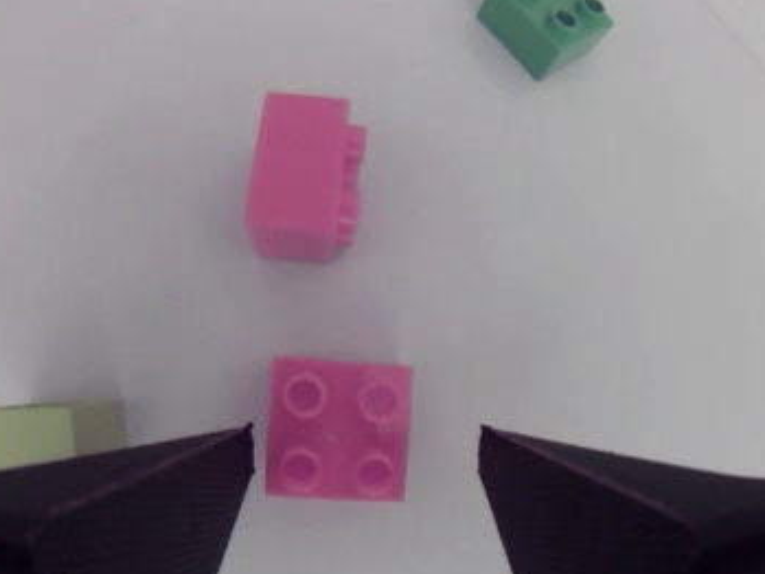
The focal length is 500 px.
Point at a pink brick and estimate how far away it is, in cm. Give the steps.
Location: (338, 428)
Edge pixels: (269, 425), (409, 434)
Apparent span = sqrt((409 - 269)^2 + (434 - 425)^2) = 140 px
Actual span ≈ 3.1 cm
Depth = focal length * actual span / apparent span = 500 * 3.1 / 140 = 11.1 cm
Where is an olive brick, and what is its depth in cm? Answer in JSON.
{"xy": [49, 432], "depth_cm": 8.7}
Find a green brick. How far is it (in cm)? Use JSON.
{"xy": [549, 14], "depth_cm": 12.6}
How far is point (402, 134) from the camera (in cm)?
13.7
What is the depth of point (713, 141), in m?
0.153
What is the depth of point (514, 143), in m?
0.141
